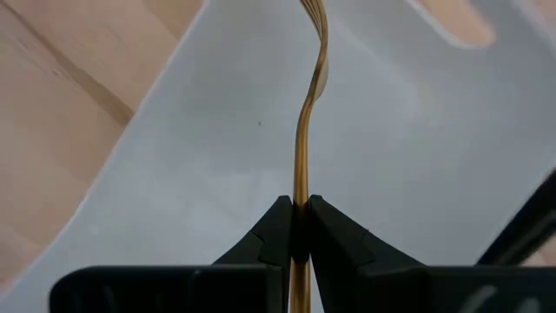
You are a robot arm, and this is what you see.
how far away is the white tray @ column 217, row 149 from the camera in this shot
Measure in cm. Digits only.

16.8

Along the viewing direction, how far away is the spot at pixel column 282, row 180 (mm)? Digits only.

179

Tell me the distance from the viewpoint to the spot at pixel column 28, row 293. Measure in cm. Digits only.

16.7

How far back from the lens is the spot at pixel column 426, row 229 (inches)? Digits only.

8.2

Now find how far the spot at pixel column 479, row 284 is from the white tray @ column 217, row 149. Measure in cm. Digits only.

14.7

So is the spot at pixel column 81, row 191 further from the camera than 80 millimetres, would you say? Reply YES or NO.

YES

